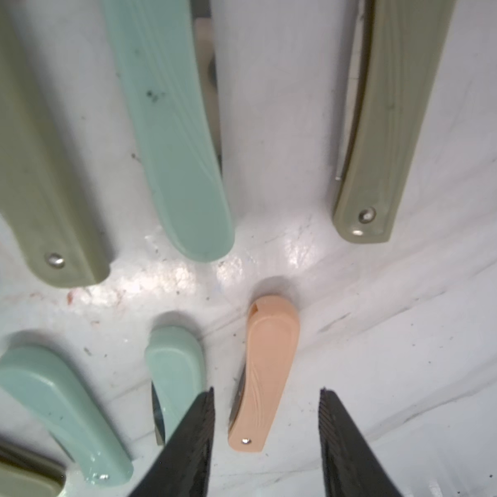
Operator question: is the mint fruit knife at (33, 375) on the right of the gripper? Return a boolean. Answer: false
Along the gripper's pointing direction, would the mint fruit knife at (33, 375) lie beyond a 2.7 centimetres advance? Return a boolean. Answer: false
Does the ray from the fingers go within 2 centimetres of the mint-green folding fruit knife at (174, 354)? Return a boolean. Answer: false
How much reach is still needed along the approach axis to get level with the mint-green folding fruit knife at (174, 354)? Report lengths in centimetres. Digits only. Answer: 1.8
